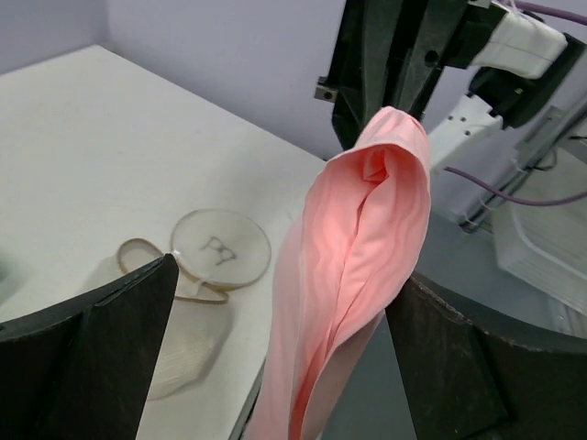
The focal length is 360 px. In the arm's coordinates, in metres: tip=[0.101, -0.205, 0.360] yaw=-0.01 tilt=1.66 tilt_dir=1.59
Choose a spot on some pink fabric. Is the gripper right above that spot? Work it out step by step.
Pink fabric: pixel (347, 258)
Spot straight below the gripper: (277, 265)
Error right in the picture ≈ 0.015 m
Error up in the picture ≈ -0.017 m
Picture right, in the arm's axes = (cos(yaw), sin(yaw)) = (cos(-0.01), sin(-0.01)) = (1.000, -0.010)
Picture up, in the arm's axes = (-sin(yaw), cos(yaw)) = (0.010, 1.000)
Move = error right × picture right + error up × picture up = 0.015 × (1.000, -0.010) + (-0.017) × (0.010, 1.000) = (0.015, -0.017) m
Target = tip + move = (0.101, -0.205) + (0.015, -0.017) = (0.116, -0.222) m
Distance to move = √(0.015² + (-0.017)²) = 0.023 m
Lined up (within 0.02 m)? 0.023 ≥ 0.02, so no
